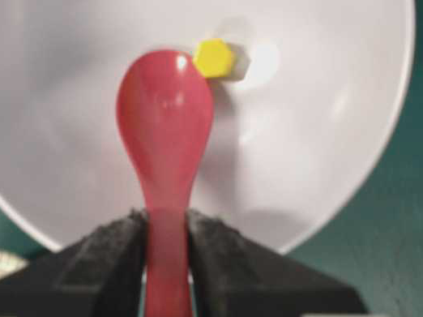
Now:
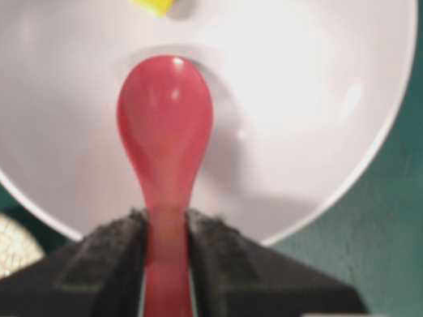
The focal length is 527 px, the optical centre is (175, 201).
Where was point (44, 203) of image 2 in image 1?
[36, 226]
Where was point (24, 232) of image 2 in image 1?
hidden
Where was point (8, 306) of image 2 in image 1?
on the gripper
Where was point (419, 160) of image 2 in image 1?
out of view
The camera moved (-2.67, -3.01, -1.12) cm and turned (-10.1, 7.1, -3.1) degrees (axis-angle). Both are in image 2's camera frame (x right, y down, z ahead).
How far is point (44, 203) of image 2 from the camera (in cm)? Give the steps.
Same point in image 1: (36, 226)
Lens distortion: small
Corrected for the turn = (36, 226) rotated by (10.1, -7.1, 3.1) degrees = (-37, 122)
Disparity in x = -37 - 44 = -81 px
Pixels from centre = -37 - 175 = -212 px
Depth = (focal length · move right - pixels from centre · move ahead) / disparity = (527 · (-2.67) - (-212) · (-1.12)) / (-81) = (-1407.09 - 237.44) / (-81) = -1644.53 / (-81) = 20.3 cm
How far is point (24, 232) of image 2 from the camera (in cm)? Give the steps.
Same point in image 1: hidden, so can't triangulate
Depth by eye ≈ 25.6 cm
